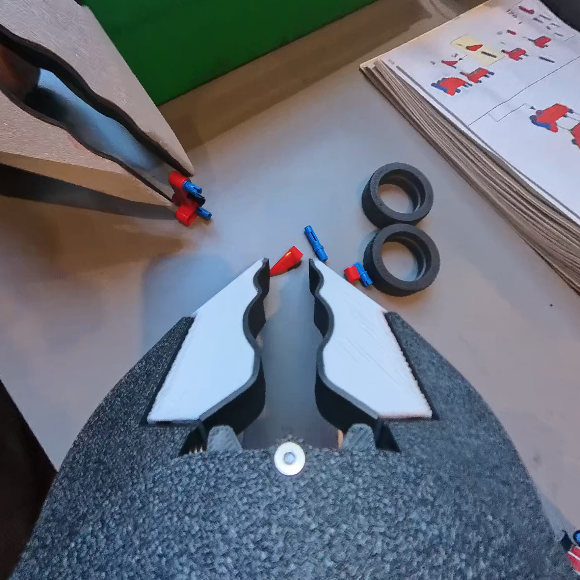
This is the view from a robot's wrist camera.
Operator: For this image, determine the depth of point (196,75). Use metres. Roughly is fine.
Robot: Approx. 0.18 metres
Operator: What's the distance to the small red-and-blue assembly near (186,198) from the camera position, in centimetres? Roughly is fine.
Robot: Approx. 14 centimetres
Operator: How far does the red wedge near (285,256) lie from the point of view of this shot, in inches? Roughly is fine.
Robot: Approx. 6 inches
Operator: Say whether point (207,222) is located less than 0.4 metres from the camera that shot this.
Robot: Yes
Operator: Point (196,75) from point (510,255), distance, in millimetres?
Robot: Approx. 242 millimetres
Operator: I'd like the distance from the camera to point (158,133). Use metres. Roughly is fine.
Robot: Approx. 0.12 metres
